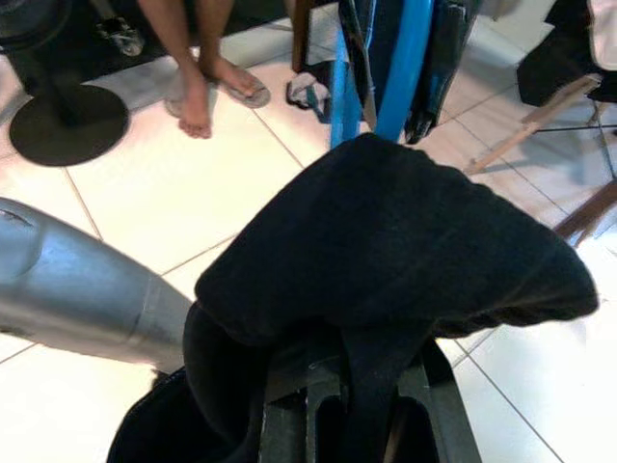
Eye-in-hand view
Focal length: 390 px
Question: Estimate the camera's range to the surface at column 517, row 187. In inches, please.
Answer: Around 42.3 inches.

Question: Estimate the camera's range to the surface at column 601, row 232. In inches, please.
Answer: Around 39.7 inches.

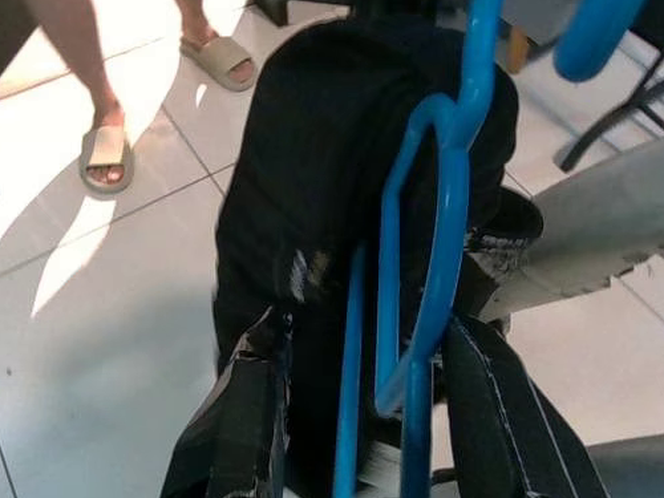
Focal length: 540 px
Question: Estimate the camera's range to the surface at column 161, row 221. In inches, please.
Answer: Around 41.9 inches.

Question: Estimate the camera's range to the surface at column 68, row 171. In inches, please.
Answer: Around 43.9 inches.

